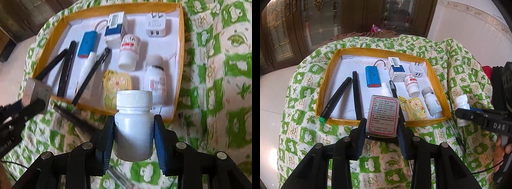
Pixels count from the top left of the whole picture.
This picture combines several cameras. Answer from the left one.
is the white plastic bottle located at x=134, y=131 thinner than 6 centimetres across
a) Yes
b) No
a)
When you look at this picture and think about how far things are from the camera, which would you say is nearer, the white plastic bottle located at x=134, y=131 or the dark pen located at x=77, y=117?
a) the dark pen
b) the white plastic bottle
b)
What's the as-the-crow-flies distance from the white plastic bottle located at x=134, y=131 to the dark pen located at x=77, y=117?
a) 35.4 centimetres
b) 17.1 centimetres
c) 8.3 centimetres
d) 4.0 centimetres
b)
